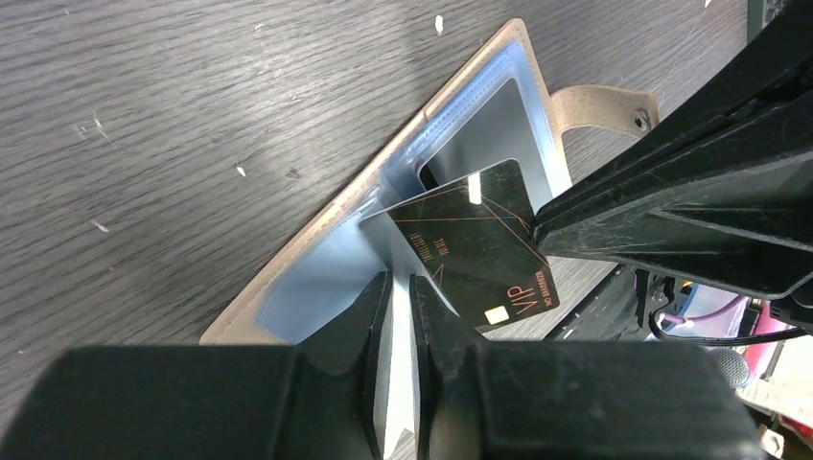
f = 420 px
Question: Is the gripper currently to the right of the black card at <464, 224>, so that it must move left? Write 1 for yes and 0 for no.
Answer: 0

